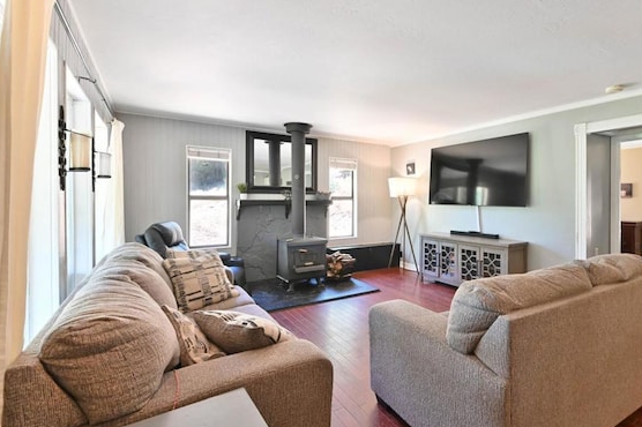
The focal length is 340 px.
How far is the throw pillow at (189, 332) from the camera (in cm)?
146.0
